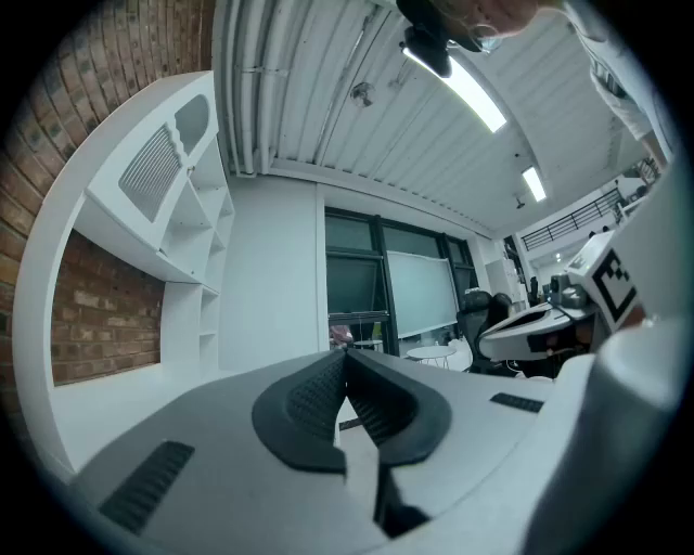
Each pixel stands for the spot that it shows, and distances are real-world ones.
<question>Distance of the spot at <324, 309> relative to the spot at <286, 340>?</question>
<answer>~0.431 m</answer>
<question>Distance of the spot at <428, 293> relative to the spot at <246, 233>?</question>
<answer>~2.647 m</answer>
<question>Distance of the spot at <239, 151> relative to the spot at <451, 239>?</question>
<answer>~3.981 m</answer>
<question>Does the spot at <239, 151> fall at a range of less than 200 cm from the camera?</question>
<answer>yes</answer>
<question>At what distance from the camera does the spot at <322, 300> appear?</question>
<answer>~1.480 m</answer>
